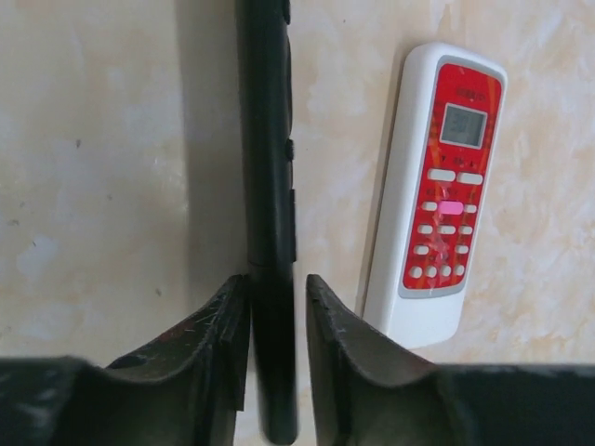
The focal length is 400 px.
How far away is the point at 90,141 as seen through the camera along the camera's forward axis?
4.63 inches

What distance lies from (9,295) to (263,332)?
0.253ft

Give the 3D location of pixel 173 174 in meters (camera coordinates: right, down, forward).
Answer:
(-0.041, -0.016, 0.132)

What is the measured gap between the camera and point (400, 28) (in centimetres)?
16.7

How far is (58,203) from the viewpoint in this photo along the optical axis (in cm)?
11.7

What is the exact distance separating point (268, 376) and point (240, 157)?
76 millimetres

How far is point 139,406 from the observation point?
4.4 cm

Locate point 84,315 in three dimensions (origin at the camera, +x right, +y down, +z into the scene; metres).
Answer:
(-0.069, 0.030, 0.127)

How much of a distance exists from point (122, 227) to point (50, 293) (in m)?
0.029

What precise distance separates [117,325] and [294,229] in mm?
68

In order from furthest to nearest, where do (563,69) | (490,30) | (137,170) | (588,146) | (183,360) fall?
(588,146), (563,69), (490,30), (137,170), (183,360)

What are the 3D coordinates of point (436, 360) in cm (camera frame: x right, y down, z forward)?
(7.8, 7.8, 22.7)

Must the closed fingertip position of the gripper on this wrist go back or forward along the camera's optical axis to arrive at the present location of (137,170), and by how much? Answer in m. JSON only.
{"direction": "back", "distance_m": 0.023}

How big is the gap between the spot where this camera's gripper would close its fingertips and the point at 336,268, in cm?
3.7

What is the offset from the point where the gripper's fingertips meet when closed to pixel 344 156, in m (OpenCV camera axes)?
(0.028, -0.049, 0.017)

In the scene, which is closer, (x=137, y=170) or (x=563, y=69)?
(x=137, y=170)

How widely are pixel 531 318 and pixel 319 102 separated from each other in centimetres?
21.8

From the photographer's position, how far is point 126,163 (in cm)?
12.4

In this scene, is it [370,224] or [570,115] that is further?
[570,115]

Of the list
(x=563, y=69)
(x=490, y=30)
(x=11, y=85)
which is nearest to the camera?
(x=11, y=85)

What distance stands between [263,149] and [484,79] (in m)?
0.114

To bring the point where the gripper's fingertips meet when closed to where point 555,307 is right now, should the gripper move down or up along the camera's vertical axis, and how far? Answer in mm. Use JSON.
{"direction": "down", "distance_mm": 38}

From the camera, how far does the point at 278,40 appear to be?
0.115 m

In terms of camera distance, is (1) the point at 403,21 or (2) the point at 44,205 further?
(1) the point at 403,21

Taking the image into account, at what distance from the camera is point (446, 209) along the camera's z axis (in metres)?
0.179

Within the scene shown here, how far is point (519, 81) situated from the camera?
8.40 inches

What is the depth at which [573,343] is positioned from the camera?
313 mm
